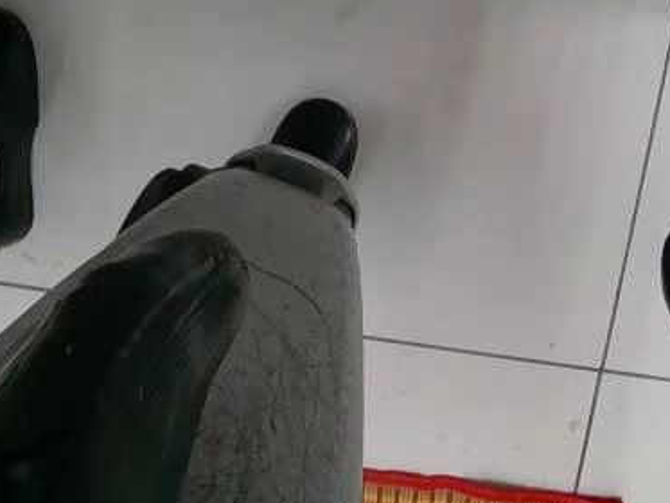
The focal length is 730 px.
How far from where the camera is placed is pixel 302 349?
5.49 inches

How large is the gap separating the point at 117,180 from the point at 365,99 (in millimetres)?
206

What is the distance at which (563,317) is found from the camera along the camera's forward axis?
0.610 m

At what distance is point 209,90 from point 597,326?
1.228 feet

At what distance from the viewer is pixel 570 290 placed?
60.3cm

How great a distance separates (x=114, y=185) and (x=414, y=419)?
314mm

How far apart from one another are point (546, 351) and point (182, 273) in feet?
1.880

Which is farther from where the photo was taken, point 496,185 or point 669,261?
point 496,185

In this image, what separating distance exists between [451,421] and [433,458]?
0.037 m

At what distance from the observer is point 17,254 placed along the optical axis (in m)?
0.611

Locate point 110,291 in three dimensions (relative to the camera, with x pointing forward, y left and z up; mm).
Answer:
(79, 23, -4)

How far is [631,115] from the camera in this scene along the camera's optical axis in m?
0.561

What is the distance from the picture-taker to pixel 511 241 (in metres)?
0.593

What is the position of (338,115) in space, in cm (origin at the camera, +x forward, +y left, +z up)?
(55.3, -0.3, 10.4)

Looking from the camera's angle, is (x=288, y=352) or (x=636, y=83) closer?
(x=288, y=352)

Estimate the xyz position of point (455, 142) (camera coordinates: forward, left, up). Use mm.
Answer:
(572, -96, 87)

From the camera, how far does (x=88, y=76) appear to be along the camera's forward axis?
57.0cm

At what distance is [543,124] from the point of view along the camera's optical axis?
22.30 inches

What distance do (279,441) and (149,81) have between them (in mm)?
497

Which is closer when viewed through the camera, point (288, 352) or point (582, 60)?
point (288, 352)

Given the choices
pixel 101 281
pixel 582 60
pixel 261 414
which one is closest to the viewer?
pixel 101 281

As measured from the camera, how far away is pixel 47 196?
59.7 cm

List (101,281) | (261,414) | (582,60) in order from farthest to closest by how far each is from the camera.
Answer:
(582,60) > (261,414) > (101,281)
